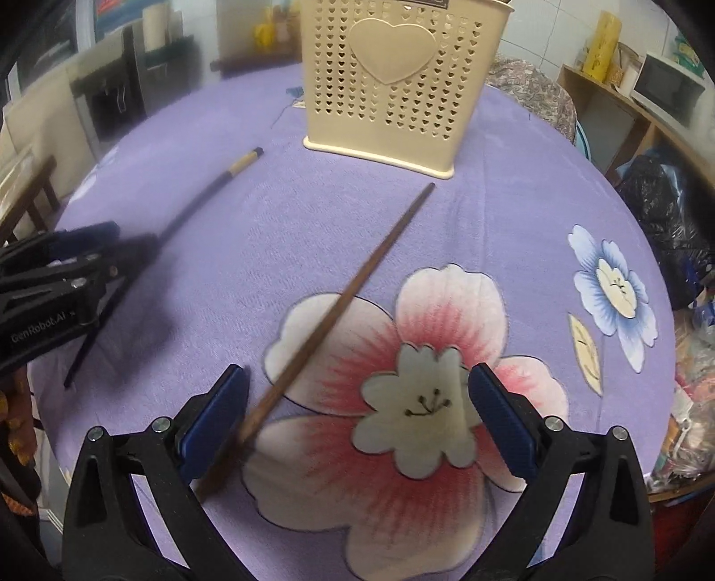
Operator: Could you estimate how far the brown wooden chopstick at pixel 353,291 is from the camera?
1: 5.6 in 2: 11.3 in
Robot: 1
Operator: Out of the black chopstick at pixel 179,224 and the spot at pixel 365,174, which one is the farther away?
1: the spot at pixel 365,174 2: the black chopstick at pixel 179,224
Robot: 1
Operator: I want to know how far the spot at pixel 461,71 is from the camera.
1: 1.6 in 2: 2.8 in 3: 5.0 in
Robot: 3
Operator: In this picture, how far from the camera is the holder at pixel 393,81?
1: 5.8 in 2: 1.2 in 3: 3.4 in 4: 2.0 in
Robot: 1
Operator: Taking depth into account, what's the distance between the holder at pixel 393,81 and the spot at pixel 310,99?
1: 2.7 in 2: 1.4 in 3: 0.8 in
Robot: 1
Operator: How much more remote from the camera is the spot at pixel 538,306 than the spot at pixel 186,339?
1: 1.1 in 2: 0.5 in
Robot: 1
